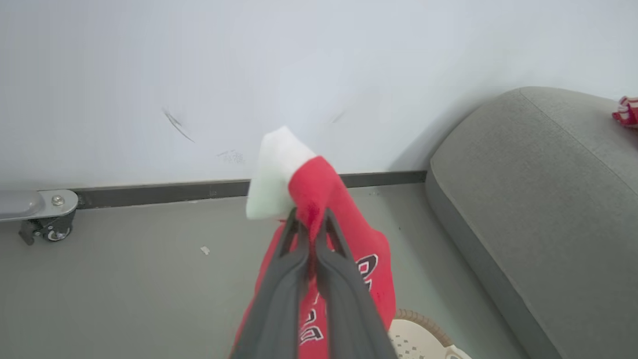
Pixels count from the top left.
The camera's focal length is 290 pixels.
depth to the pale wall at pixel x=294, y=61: 37.7 cm
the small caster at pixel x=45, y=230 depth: 37.3 cm
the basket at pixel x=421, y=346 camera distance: 33.5 cm
